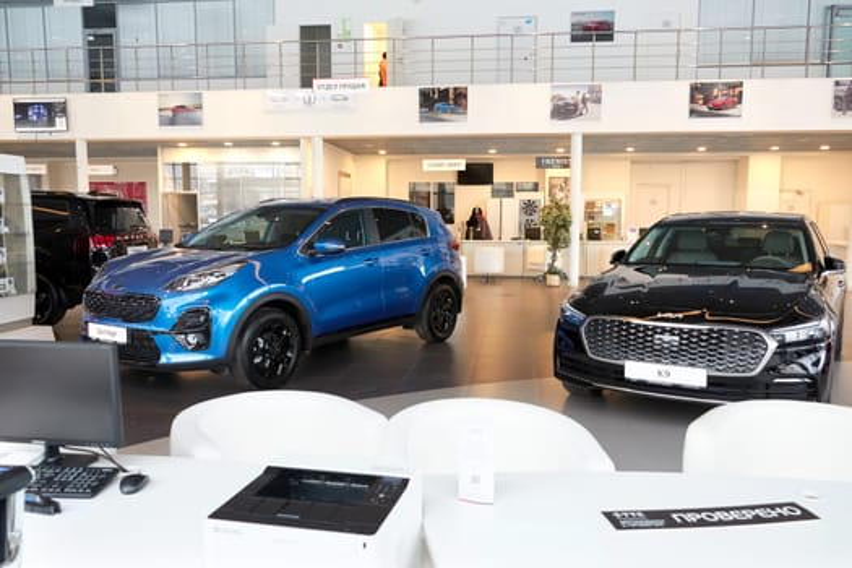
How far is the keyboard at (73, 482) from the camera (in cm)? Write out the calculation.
Edges: (32, 481), (110, 483)
Real size: about 19.8 cm
Size in the image = sqrt((110 - 32)^2 + (483 - 481)^2) = 78 px
Focal length: about 680 px
Distance from the camera = focal length * real size / size in the image = 680 * 19.8 / 78 = 172.6 cm
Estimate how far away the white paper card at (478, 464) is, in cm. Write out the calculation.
Edges: (476, 425), (475, 503)
Real size: about 17.8 cm
Size in the image = sqrt((476 - 475)^2 + (503 - 425)^2) = 78 px
Distance from the camera = focal length * real size / size in the image = 680 * 17.8 / 78 = 155.2 cm
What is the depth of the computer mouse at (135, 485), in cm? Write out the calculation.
Edges: (118, 483), (148, 483)
Real size: about 7.4 cm
Size in the image = 148 - 118 = 30 px
Distance from the camera = focal length * real size / size in the image = 680 * 7.4 / 30 = 167.7 cm
